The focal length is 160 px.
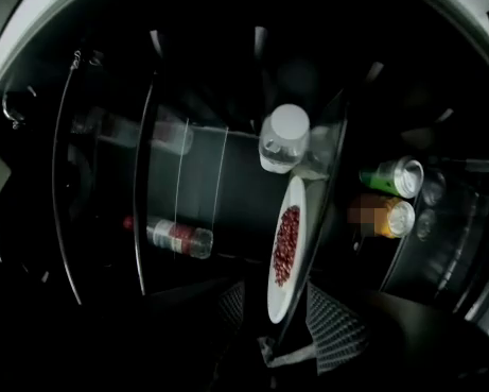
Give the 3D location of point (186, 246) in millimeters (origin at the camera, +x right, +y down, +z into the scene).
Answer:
(-119, 103, 320)

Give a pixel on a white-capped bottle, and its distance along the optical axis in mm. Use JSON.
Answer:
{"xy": [285, 133], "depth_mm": 143}

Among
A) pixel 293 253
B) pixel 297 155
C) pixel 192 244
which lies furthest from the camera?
pixel 192 244

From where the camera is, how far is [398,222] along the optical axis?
16.4 cm

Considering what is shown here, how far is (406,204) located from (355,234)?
0.511 feet

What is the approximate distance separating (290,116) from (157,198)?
35.3 cm

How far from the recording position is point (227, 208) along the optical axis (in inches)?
13.59

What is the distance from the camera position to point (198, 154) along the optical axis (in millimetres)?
341

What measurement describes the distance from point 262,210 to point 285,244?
0.180 meters

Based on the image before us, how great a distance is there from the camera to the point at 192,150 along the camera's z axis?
0.342 metres

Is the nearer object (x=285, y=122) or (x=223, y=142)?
(x=285, y=122)

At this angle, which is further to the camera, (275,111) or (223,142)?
(223,142)

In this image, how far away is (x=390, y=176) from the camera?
0.169 metres

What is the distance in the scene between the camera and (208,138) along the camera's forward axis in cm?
33.2

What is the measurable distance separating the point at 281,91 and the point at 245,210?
0.247m

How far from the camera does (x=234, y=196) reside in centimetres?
33.9

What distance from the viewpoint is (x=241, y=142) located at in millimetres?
321

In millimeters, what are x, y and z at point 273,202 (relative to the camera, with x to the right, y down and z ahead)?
(58, 13, 325)
